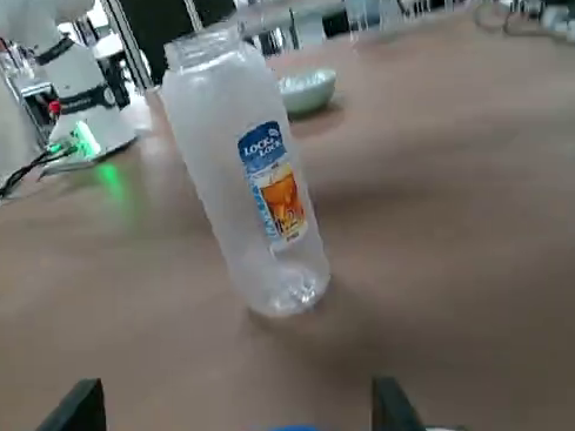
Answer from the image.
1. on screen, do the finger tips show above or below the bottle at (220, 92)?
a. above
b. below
b
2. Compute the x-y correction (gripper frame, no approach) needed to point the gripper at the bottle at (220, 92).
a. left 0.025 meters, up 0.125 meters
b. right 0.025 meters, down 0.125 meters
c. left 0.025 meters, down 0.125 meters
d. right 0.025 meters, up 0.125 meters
a
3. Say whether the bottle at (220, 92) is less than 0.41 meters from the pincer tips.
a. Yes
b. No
a
